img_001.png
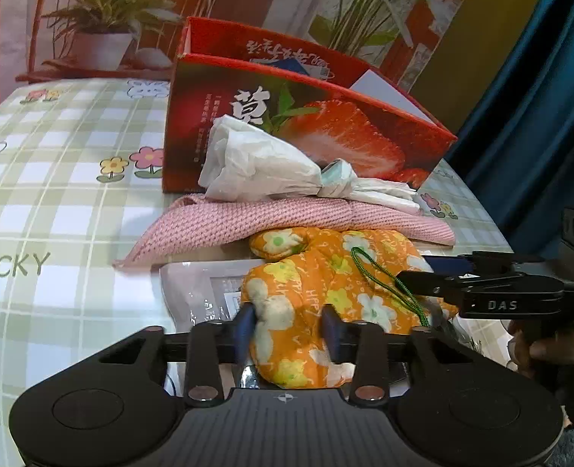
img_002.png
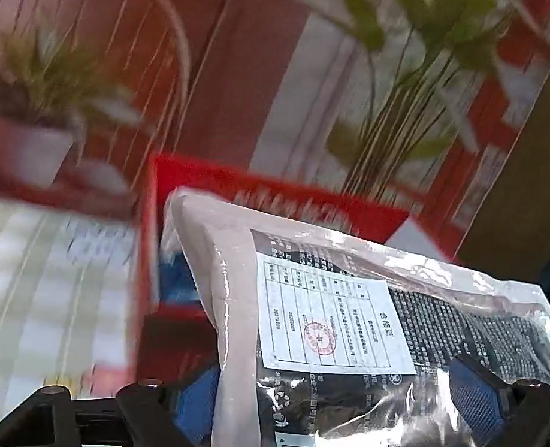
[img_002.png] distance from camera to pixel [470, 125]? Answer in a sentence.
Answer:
From the look of it, pixel [470, 125] is 0.607 metres from the camera.
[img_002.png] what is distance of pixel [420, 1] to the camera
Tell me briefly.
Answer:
The range from the camera to pixel [420, 1] is 0.515 metres.
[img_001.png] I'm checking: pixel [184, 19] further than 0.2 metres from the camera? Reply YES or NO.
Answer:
YES
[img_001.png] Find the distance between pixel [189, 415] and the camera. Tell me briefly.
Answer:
Pixel [189, 415] is at a depth of 0.050 metres.
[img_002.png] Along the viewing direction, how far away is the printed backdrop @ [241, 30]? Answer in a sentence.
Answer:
The printed backdrop @ [241, 30] appears at a camera distance of 0.520 metres.
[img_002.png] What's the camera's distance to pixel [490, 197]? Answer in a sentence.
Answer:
From where the picture was taken, pixel [490, 197] is about 0.685 metres away.
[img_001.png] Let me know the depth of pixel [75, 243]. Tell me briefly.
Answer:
Pixel [75, 243] appears at a camera distance of 0.168 metres.
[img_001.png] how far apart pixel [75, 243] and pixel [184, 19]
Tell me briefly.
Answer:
From pixel [75, 243] to pixel [184, 19] it is 0.467 metres.
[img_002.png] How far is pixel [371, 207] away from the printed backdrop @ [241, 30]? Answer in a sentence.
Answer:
The straight-line distance between pixel [371, 207] and the printed backdrop @ [241, 30] is 0.271 metres.
